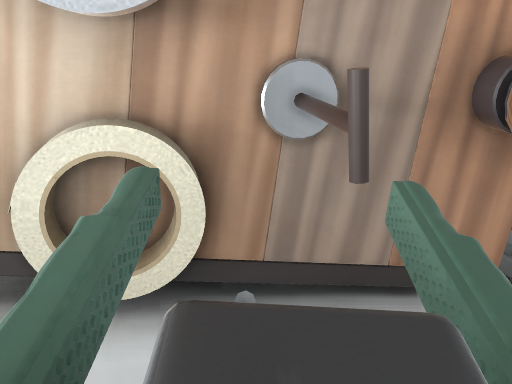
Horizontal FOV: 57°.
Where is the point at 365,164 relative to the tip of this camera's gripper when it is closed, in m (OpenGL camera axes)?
(0.044, 0.014, -0.050)

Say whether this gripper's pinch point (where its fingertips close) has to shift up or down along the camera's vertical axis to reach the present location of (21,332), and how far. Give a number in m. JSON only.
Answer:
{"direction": "down", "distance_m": 0.025}

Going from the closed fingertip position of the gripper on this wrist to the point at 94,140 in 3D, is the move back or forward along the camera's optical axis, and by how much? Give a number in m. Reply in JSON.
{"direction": "forward", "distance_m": 0.099}

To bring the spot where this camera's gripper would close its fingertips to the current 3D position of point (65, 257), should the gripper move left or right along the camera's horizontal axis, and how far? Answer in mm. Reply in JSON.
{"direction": "left", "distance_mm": 51}

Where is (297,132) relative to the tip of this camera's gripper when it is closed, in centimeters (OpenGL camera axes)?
(2.1, 4.0, -14.0)

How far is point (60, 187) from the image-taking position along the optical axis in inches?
11.69

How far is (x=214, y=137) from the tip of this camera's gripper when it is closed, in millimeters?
147

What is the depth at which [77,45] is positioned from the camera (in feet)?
0.90

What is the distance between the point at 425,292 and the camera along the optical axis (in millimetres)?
128

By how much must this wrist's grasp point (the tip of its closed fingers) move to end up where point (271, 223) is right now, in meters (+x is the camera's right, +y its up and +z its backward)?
(0.004, -0.021, -0.165)

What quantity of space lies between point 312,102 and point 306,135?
44mm

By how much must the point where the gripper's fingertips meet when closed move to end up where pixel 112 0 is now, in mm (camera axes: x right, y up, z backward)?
(-76, 93, -58)

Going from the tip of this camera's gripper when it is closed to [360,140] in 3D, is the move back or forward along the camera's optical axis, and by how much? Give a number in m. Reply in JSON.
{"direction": "forward", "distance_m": 0.045}

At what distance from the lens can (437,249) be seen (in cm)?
12.4

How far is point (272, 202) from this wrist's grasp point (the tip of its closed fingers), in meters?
0.16

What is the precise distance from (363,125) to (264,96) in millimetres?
100

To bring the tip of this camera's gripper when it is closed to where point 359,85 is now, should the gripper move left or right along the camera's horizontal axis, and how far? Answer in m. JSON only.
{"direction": "right", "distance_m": 0.039}

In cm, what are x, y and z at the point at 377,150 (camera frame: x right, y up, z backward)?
(8.6, 2.9, -33.2)

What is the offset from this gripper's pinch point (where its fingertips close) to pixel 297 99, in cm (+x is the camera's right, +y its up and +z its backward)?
(1.9, 5.9, -12.6)
